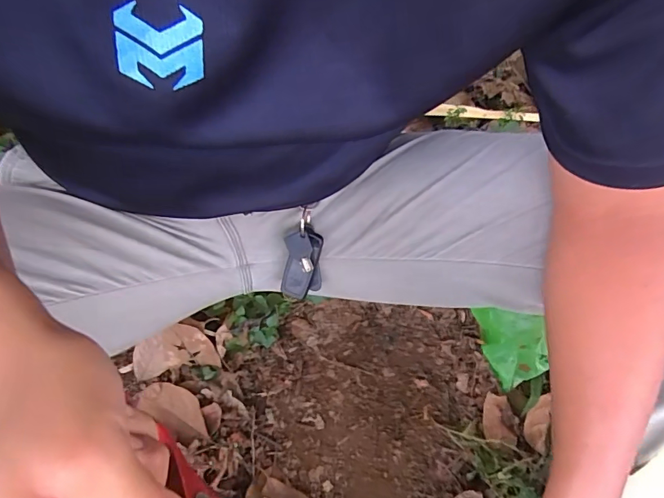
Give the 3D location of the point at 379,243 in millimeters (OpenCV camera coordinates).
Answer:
(45, -5, 427)

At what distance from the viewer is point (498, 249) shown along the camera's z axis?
404 millimetres

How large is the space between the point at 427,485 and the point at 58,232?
513 mm

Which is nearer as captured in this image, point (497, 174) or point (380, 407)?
point (497, 174)

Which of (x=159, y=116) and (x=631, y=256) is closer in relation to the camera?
(x=159, y=116)

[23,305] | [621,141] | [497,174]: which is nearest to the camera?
[23,305]

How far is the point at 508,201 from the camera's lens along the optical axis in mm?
400

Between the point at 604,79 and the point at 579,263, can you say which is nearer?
the point at 604,79

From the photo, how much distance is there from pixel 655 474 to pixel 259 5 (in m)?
0.441

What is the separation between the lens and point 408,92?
0.252 m

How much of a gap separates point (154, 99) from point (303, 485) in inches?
19.55

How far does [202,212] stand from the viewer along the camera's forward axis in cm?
36.9

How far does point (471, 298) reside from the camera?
0.434 meters

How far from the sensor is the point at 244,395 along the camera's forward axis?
0.605 meters

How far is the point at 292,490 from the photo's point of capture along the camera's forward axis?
541 mm

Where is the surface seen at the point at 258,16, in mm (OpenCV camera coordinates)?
(-35, -109, 208)

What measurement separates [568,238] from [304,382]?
16.06 inches

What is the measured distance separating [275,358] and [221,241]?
288mm

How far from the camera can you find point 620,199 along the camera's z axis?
30.4 cm

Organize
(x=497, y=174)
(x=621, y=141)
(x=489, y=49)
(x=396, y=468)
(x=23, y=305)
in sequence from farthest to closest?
(x=396, y=468), (x=497, y=174), (x=621, y=141), (x=489, y=49), (x=23, y=305)

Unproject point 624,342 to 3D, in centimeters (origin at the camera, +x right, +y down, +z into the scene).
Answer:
(19.5, 6.3, 31.1)

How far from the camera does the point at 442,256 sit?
16.46 inches

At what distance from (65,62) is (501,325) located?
0.523 metres
